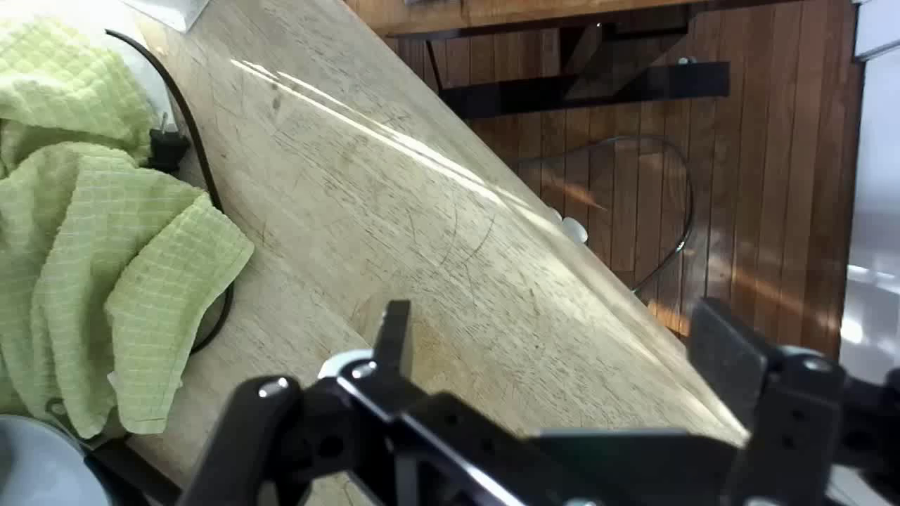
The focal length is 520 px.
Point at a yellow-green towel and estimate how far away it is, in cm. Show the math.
Location: (123, 254)
Endpoints: (126, 67), (126, 428)
Span in the image = 428 - 67 = 361 px
Real span ≈ 27.5 cm
Depth = focal length * real span / span in the image = 520 * 27.5 / 361 = 39.6 cm
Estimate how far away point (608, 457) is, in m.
0.090
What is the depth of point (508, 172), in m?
0.397
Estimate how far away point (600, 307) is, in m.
0.394
